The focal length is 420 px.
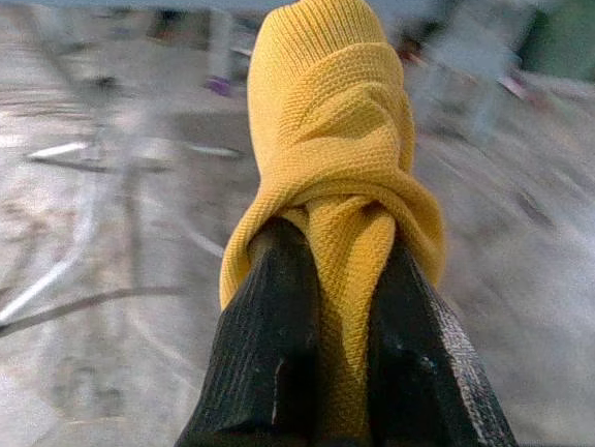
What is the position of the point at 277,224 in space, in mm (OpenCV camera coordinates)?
(-4, 0, 78)

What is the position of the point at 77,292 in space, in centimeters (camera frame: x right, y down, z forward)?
(-49.0, 15.3, 92.4)

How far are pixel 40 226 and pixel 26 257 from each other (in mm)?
96

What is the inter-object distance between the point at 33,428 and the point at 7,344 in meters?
0.18

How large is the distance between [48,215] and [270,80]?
3.726ft

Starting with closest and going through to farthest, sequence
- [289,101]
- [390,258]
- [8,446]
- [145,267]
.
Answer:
[390,258]
[289,101]
[8,446]
[145,267]

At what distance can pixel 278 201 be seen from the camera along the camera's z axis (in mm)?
77

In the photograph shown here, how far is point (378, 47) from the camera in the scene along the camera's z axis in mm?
96

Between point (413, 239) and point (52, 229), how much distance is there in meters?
1.13

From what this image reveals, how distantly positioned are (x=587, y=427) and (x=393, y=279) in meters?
1.11

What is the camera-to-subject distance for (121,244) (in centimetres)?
102.6

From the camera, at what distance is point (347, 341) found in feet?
0.20

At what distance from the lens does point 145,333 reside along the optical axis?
88.9 centimetres

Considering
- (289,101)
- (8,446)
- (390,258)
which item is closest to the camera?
(390,258)

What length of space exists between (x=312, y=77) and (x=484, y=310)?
1118mm

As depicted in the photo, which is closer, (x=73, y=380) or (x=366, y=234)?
(x=366, y=234)

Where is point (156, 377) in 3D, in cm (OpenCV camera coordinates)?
(-28.2, 30.6, 83.7)

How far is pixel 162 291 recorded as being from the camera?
37.81 inches

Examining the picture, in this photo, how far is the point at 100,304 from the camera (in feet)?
3.00

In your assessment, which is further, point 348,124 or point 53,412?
point 53,412

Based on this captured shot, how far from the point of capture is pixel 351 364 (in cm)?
6.2

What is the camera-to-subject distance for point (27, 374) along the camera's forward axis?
0.80 m

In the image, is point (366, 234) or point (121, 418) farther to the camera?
point (121, 418)
